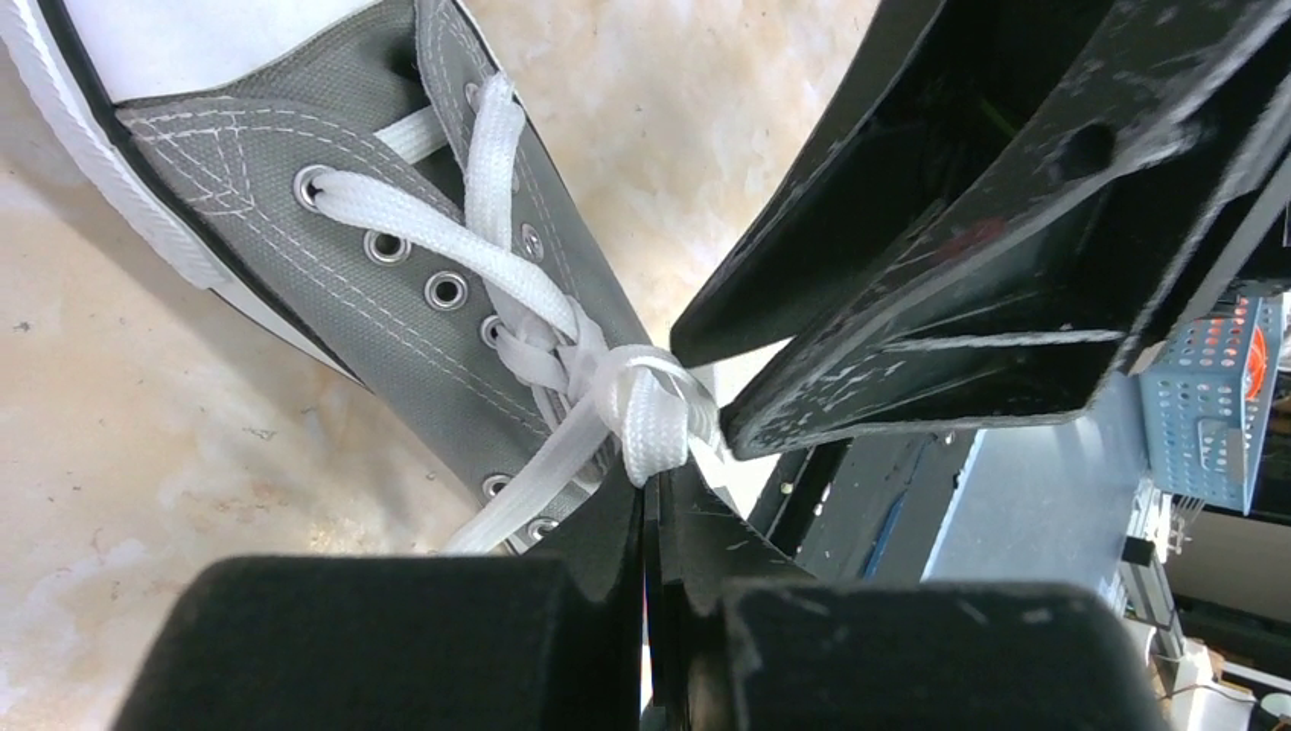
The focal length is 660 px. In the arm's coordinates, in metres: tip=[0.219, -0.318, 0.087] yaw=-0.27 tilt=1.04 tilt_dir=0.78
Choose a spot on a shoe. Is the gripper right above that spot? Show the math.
Shoe: at (302, 137)
Where the gripper would land: (501, 423)
Offset right in the image ≈ -0.067 m
Offset up in the image ≈ 0.062 m
Image right, in the arm's axes = (cos(yaw), sin(yaw)) = (cos(-0.27), sin(-0.27)) = (0.964, -0.267)
Image up, in the arm's axes = (-sin(yaw), cos(yaw)) = (0.267, 0.964)
Move = offset right × image right + offset up × image up = -0.067 × (0.964, -0.267) + 0.062 × (0.267, 0.964) = (-0.048, 0.078) m
New position = tip + move = (0.219, -0.318) + (-0.048, 0.078) = (0.171, -0.240) m
Distance to move = √((-0.048)² + 0.078²) = 0.092 m
Lined up (within 0.02 m)? 0.092 ≥ 0.02, so no
